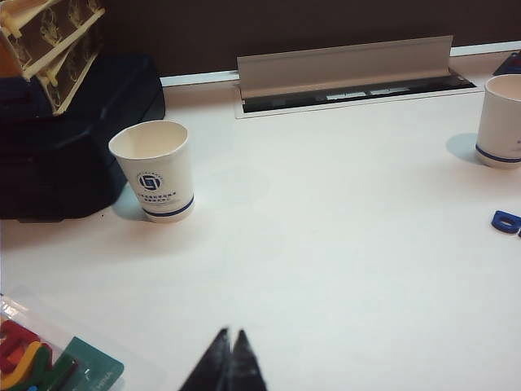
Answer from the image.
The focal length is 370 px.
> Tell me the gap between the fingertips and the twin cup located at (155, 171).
26.3 cm
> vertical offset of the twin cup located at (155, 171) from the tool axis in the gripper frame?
down: 6.3 cm
